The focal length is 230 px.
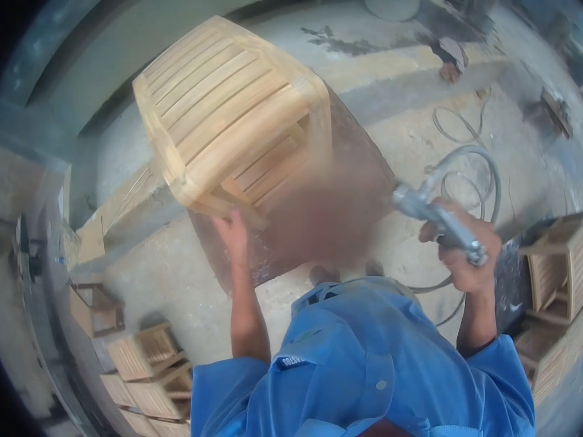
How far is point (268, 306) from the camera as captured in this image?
4.491 ft

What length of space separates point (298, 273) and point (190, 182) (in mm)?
1112

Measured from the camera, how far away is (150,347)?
55.54 inches

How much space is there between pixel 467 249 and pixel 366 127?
138.4 cm

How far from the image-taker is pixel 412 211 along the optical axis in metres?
0.202

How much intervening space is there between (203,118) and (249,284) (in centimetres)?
33.1

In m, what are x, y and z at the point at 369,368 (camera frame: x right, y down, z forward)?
(0.079, 0.162, 0.190)

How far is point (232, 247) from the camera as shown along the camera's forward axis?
0.453 m

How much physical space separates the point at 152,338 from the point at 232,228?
1682mm

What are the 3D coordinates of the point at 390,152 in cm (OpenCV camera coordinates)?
(66.0, -45.5, 136.3)

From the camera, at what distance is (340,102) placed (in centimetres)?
77.5

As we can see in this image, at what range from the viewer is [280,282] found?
1355 millimetres

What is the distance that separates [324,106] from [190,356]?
6.098 feet

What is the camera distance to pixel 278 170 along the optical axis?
2.179ft

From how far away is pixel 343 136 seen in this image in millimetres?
760

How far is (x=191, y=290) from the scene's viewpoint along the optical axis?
59.32 inches

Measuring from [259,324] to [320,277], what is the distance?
93.1cm

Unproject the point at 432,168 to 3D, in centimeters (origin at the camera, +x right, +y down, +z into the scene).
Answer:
(15.1, -5.5, 20.2)
